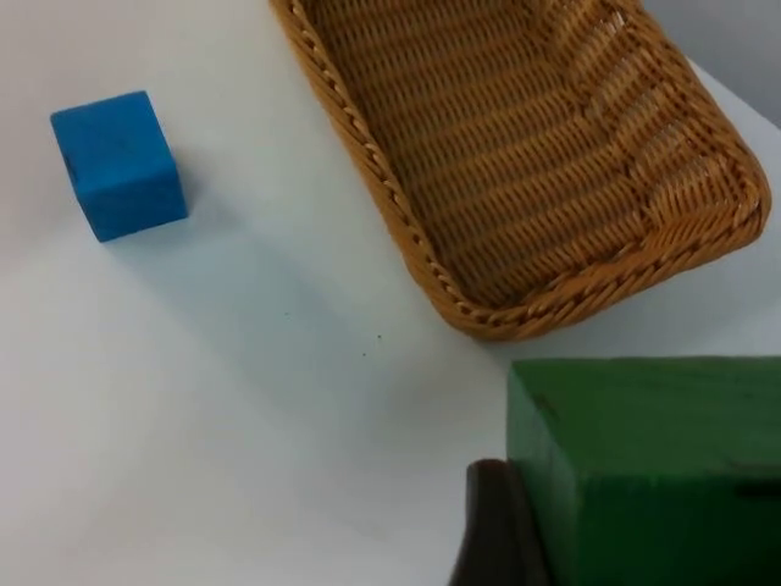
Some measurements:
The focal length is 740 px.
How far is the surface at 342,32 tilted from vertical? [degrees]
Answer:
89
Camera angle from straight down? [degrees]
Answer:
24
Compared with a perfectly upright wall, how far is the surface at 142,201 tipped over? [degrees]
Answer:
0
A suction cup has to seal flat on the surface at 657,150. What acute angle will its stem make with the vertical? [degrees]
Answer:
70
